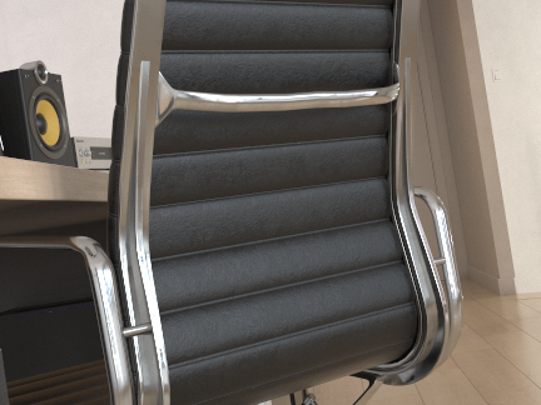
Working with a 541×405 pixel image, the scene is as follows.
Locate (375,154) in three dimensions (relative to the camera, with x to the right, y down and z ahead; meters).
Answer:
(0.14, -0.06, 1.49)

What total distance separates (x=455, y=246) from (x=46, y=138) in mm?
5523

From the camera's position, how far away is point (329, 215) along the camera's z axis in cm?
144

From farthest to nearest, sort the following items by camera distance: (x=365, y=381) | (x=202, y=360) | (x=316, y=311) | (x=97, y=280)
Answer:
(x=365, y=381), (x=316, y=311), (x=202, y=360), (x=97, y=280)

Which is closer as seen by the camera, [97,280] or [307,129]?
[97,280]

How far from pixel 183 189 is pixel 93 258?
15cm

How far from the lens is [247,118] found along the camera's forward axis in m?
1.32

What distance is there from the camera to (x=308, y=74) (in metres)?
1.38

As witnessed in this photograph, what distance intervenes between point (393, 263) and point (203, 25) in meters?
0.45

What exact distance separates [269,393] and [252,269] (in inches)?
6.1

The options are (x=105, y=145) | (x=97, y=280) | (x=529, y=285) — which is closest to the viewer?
(x=97, y=280)

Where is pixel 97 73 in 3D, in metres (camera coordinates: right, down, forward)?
(-0.52, -0.39, 3.40)

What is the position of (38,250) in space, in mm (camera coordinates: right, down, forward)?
(-563, 117, 2775)

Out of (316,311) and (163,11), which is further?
(316,311)

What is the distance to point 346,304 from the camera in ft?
4.67

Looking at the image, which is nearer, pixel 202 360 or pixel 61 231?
pixel 202 360

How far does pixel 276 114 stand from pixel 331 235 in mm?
187

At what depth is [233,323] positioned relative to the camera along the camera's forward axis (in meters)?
1.30

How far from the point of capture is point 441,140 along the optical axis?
789 cm

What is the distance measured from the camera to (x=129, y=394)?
1167 millimetres

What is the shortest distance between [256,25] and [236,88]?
0.25 ft

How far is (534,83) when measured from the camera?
6626mm

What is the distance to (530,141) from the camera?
653cm
